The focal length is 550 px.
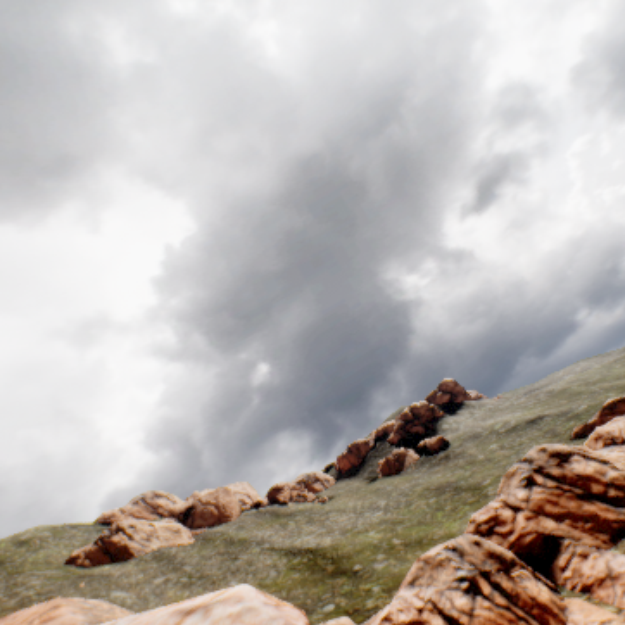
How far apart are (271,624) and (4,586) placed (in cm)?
8016

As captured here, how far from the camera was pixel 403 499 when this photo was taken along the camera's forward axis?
77014 mm

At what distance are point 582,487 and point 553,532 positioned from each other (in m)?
5.20

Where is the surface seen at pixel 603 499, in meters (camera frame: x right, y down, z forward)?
(23.51, 14.94, 44.44)

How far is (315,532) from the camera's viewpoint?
74.3 meters

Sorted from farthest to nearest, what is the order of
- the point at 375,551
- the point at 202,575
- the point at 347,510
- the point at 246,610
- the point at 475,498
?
the point at 347,510 → the point at 202,575 → the point at 475,498 → the point at 375,551 → the point at 246,610

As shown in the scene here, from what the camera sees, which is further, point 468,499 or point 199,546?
point 199,546

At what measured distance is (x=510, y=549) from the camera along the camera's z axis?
44.0 meters

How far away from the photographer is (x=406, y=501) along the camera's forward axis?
248 ft

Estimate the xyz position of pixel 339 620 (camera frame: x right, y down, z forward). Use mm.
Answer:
(2373, 24427, 46217)

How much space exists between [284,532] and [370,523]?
13236 mm

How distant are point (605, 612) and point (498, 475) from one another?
36.1 metres

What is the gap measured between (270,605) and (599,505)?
37.5 meters

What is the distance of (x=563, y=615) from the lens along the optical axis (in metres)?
35.0

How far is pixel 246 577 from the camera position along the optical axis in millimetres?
66265

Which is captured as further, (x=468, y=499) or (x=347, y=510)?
(x=347, y=510)

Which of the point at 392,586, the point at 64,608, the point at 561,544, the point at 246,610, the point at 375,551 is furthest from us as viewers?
the point at 375,551

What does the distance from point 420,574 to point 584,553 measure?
40.1 feet

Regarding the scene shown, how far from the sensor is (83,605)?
72.1 ft

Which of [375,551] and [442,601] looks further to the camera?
[375,551]

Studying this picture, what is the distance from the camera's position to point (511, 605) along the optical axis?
3444 cm

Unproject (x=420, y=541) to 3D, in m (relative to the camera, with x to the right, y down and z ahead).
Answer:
(11.56, 23.74, 59.36)

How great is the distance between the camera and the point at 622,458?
172 ft
